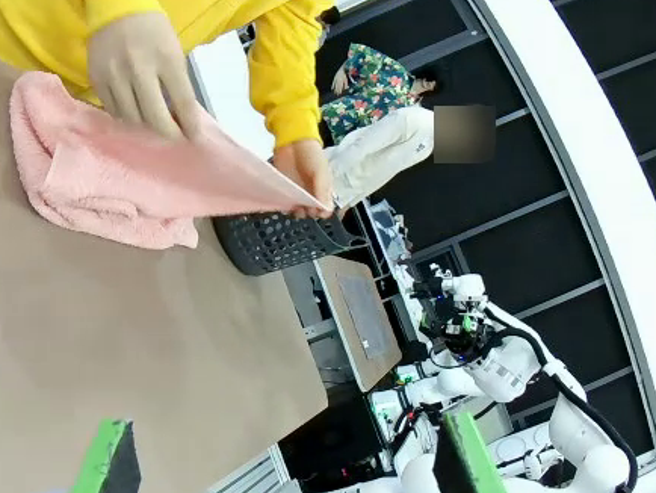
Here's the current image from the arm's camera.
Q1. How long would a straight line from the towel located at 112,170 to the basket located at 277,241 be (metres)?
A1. 0.424

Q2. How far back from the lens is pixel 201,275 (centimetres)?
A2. 90.4

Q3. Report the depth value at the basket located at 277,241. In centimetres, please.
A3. 102.4

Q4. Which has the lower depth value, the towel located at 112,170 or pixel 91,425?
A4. pixel 91,425

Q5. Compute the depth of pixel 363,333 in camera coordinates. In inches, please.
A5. 93.8

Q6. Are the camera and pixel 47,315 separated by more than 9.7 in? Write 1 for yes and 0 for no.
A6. 1

